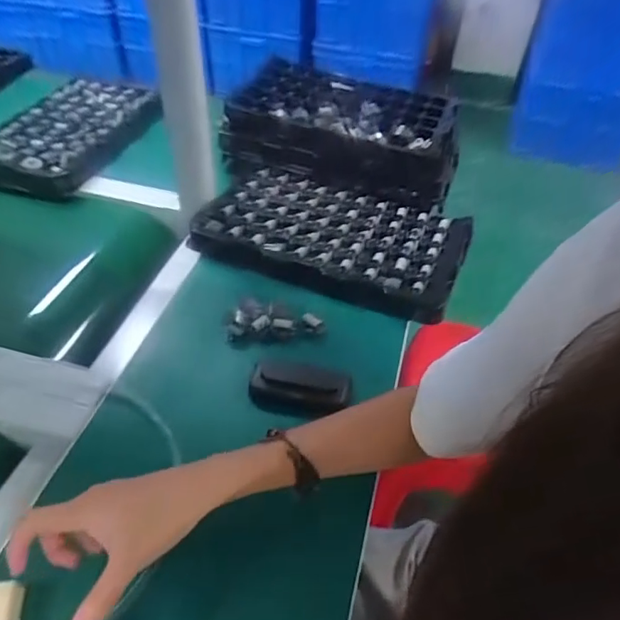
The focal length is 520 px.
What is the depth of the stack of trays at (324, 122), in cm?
84.7
